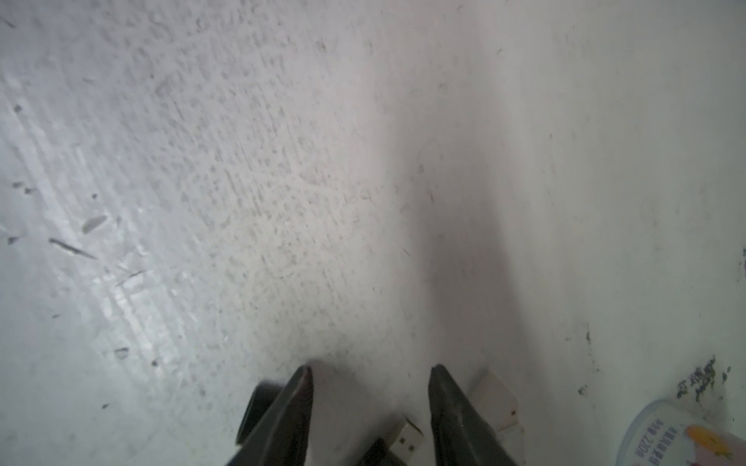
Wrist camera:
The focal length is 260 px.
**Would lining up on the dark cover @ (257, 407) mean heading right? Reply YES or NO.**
NO

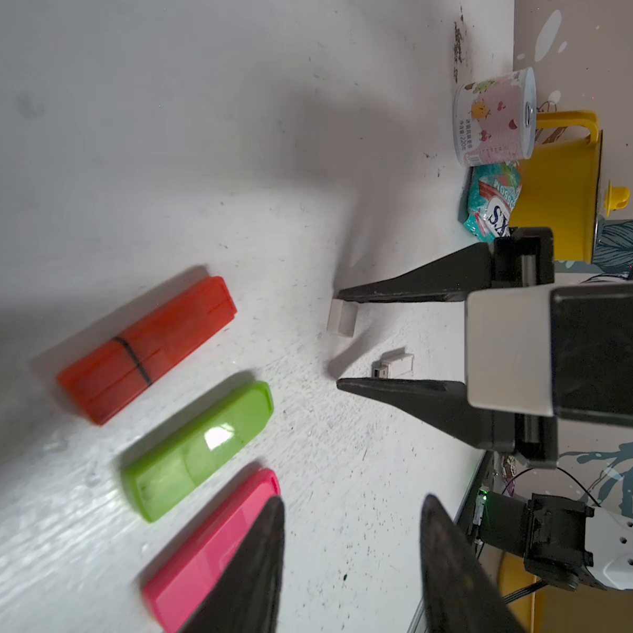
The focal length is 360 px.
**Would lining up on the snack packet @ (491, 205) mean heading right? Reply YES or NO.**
YES

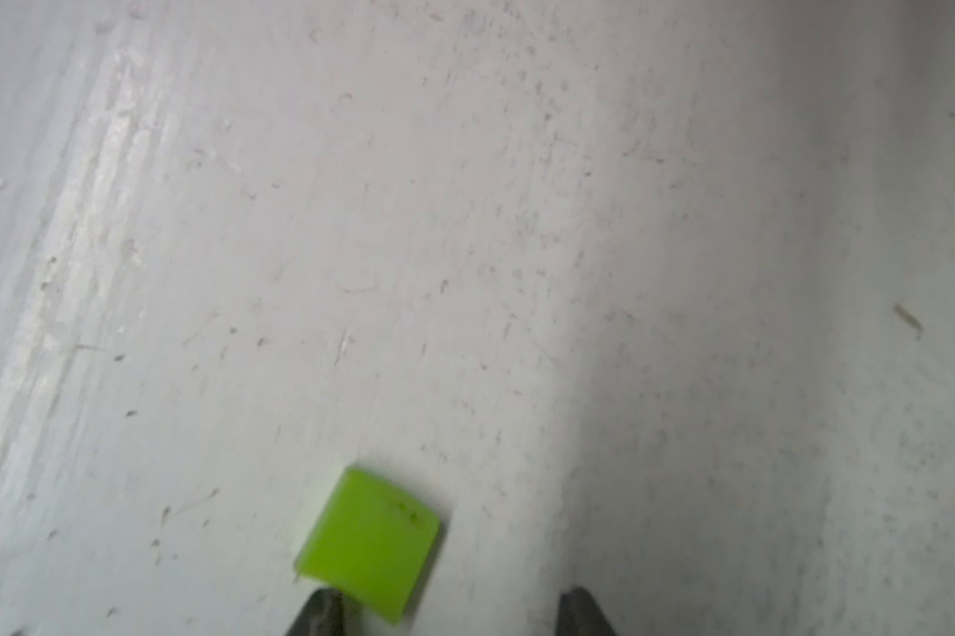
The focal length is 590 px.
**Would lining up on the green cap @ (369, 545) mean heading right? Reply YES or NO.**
NO

